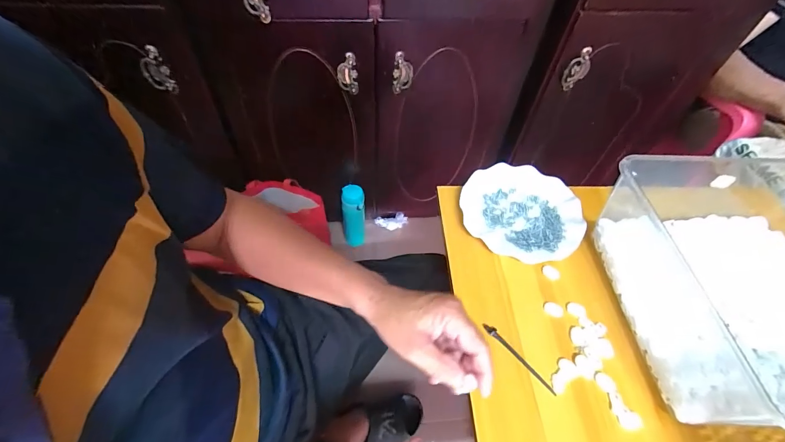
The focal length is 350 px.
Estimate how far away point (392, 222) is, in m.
1.111
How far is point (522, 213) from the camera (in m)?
0.535
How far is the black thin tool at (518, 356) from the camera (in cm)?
42.3
